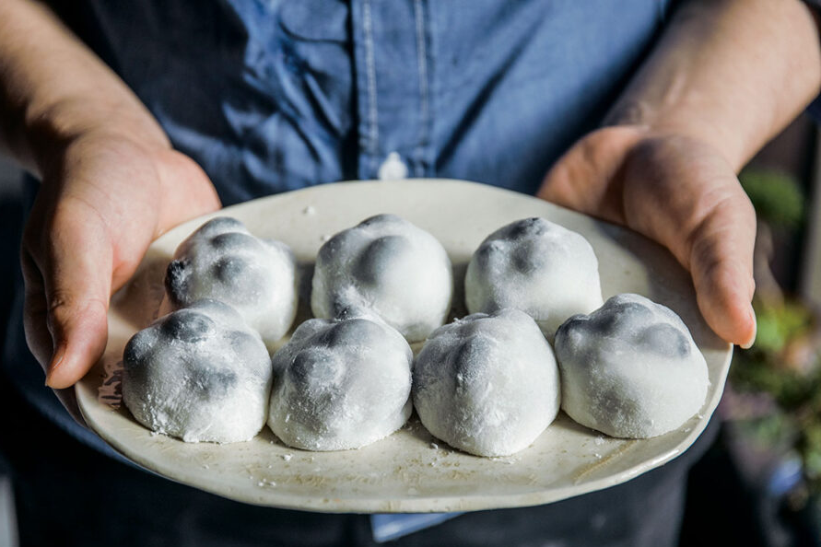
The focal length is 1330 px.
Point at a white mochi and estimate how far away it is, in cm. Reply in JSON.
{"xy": [629, 367], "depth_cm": 56.1}
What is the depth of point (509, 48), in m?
0.691
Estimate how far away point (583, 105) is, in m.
0.726
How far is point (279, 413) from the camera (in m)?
0.567
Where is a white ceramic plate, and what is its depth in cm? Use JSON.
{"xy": [406, 448], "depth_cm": 56.2}
